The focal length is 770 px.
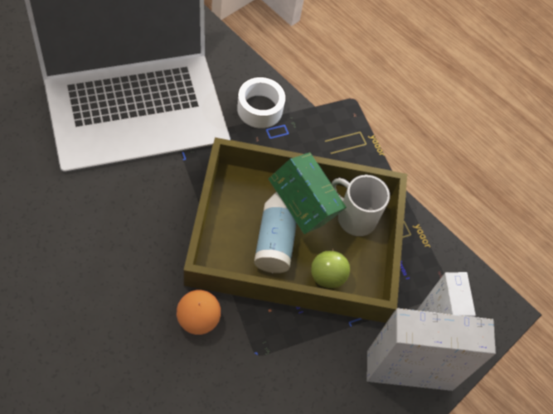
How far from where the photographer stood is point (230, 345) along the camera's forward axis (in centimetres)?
142.6

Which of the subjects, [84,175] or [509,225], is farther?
[509,225]

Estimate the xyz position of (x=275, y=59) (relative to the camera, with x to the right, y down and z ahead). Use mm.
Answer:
(-3, -566, 2927)

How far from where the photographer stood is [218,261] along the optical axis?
1501 mm

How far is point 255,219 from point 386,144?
1.343 metres

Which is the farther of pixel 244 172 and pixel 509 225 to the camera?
pixel 509 225

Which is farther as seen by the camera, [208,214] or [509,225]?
[509,225]

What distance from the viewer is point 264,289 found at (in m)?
1.428

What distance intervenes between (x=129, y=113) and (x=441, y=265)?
725mm

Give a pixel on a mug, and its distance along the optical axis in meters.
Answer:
(366, 198), 1.580 meters

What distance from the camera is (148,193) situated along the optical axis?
61.42 inches

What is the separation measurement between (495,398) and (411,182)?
794mm

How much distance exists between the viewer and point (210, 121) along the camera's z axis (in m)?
1.646

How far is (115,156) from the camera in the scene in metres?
1.578

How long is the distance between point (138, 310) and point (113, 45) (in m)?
0.578

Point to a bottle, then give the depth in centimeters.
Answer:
(275,237), 146.3 centimeters

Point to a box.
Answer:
[307, 192]

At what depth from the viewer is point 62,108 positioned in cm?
161.9

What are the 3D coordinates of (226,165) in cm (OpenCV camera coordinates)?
(-10.4, -8.8, 160.8)

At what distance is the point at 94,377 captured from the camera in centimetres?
136.9
